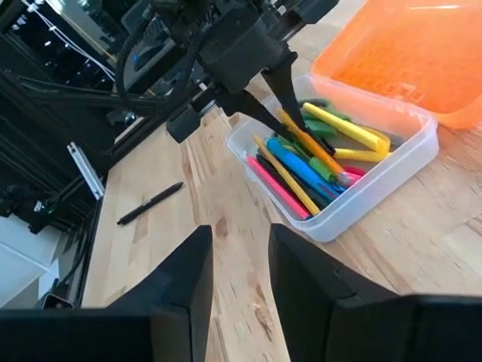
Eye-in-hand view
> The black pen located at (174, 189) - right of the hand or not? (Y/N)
N
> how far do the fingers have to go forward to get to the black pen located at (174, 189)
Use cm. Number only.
37.2
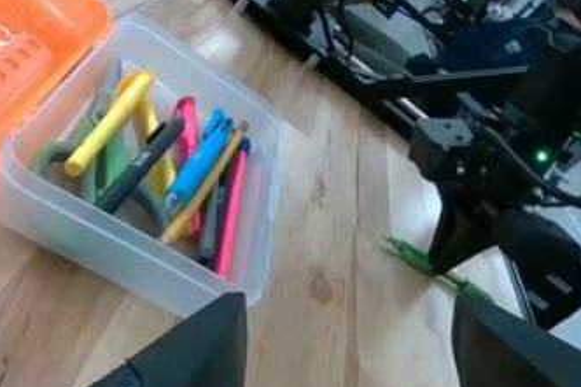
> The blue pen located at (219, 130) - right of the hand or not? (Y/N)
N
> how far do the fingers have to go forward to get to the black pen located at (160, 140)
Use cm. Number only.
22.9
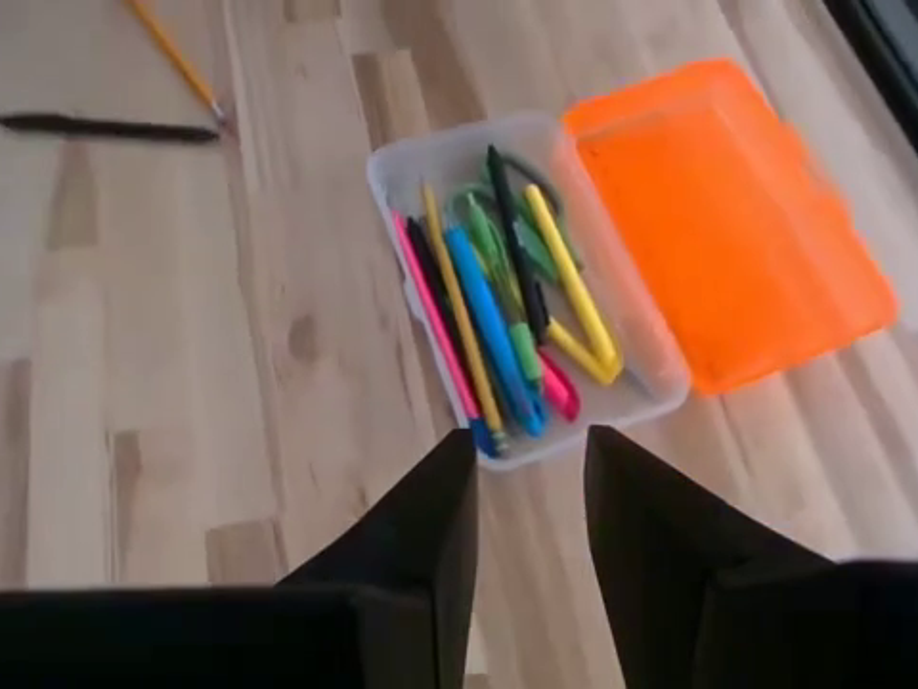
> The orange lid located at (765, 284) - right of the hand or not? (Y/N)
Y
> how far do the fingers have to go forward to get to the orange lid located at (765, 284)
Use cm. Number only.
29.7
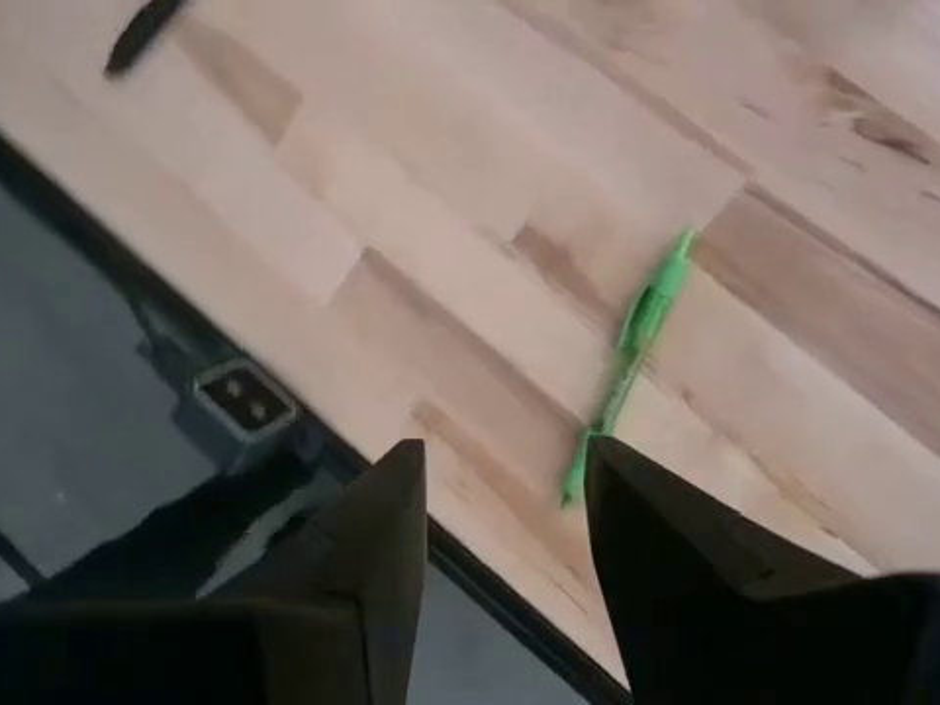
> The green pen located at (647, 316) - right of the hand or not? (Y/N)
Y
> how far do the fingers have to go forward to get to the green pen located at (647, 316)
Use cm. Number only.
17.1
